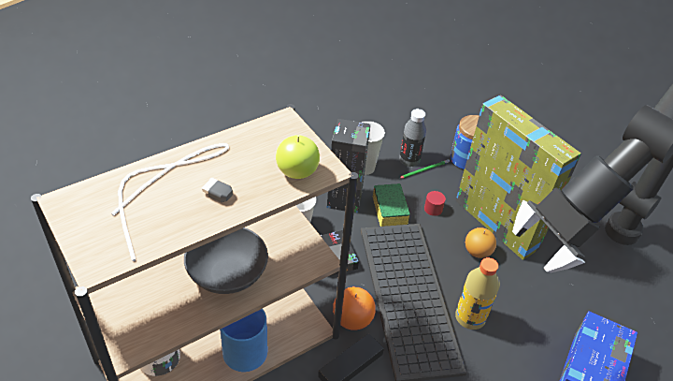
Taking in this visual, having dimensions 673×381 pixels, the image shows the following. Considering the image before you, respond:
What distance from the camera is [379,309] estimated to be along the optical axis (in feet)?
4.28

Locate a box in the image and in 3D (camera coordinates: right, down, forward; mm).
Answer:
[351,156], at (31, -68, 1367)

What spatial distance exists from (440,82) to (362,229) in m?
0.59

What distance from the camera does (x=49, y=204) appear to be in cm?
88.8

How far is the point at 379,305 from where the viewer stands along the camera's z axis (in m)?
1.30

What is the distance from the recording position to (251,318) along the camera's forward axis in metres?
1.20

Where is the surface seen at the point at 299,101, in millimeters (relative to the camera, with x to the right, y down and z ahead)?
(-95, -228, 1741)

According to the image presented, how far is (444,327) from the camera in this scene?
50.09 inches

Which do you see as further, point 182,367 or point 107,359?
point 182,367

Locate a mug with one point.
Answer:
[246, 349]

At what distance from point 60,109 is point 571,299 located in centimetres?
126.2

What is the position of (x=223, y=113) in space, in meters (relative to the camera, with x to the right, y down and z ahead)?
(-0.281, -0.191, 1.689)

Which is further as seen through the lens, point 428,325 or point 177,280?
point 428,325

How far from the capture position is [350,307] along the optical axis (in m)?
1.23

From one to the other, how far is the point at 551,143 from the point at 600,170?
0.34 metres

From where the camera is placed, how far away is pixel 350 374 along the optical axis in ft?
3.90

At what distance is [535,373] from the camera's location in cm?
123.6

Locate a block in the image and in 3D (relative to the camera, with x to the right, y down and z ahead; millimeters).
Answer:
[350,362], at (26, 306, 1200)

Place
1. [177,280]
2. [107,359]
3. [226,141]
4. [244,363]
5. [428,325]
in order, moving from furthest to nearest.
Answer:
[428,325] > [244,363] > [177,280] > [226,141] > [107,359]

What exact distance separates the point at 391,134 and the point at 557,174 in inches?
20.55

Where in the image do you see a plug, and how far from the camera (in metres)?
(218,190), 0.903 metres
